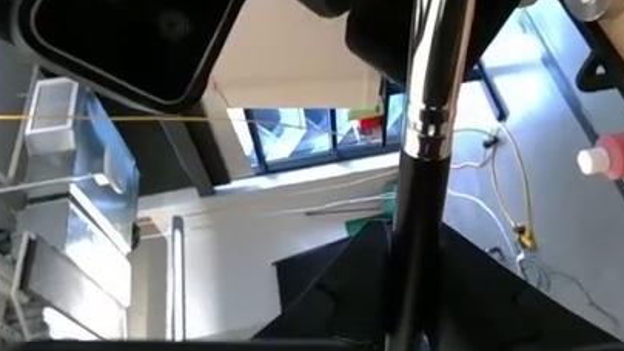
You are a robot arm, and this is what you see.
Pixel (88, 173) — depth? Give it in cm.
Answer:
344.5
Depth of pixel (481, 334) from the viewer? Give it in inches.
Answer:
2.5
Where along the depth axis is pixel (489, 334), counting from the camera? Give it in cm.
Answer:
6.1
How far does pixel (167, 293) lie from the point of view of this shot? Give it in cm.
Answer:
438.5
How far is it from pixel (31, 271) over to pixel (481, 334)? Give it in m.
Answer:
3.139
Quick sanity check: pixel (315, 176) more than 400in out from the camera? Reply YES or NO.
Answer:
NO
